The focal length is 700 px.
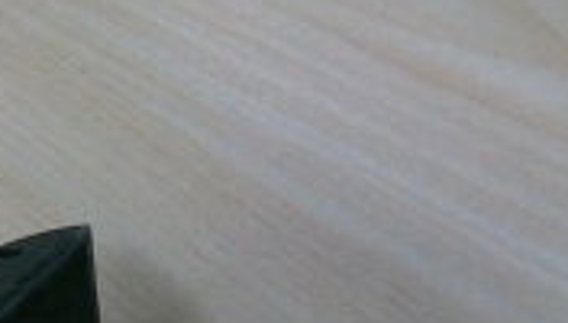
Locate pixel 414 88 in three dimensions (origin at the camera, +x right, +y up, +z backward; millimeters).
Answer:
(23, 12, -120)

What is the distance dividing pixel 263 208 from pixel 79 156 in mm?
32

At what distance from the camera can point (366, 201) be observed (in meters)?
0.109

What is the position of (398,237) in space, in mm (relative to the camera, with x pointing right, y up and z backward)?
(18, -12, -105)

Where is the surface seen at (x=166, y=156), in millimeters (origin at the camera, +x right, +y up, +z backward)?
(-19, 1, -117)

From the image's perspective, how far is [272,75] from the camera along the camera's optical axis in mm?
123

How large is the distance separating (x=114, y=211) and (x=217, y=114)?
0.076 ft

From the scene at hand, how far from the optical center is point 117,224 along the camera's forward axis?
11.1cm

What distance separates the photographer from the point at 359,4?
130 mm

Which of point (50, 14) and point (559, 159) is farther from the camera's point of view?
point (50, 14)

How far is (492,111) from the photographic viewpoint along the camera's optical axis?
0.116m

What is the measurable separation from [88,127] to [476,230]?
0.216 feet

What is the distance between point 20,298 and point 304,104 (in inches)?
2.45

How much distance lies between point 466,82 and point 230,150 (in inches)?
1.65

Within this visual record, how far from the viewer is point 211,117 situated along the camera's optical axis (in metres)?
0.120

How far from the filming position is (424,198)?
0.356 ft

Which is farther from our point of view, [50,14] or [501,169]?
[50,14]

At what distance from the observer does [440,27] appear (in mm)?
126

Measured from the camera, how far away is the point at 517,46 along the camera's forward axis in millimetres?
123

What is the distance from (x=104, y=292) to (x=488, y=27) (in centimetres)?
7.9
